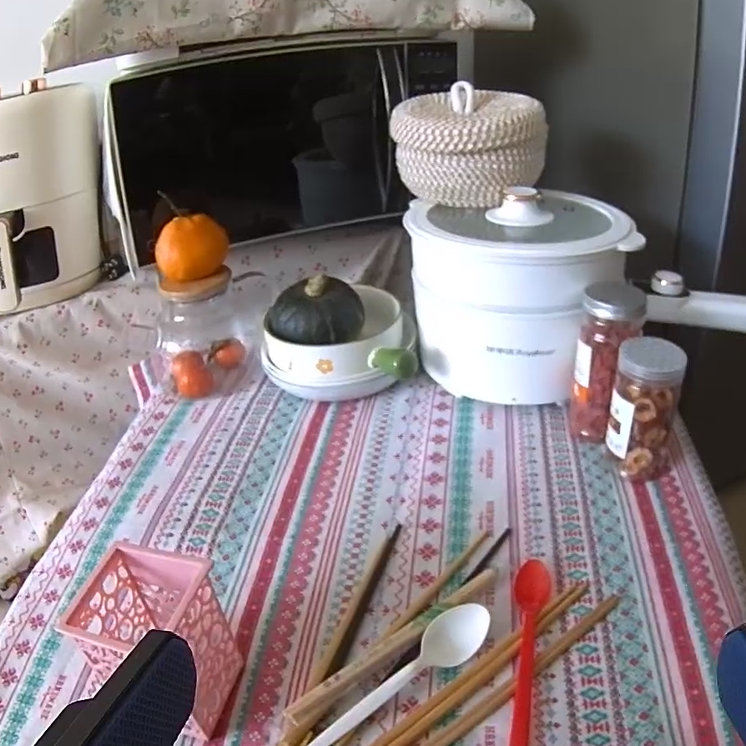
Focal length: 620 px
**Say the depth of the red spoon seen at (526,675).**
382 millimetres

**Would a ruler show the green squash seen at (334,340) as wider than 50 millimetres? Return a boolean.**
True

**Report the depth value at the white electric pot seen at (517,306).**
561 millimetres

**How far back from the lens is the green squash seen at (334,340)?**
623 millimetres

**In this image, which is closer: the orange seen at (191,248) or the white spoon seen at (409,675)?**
The white spoon

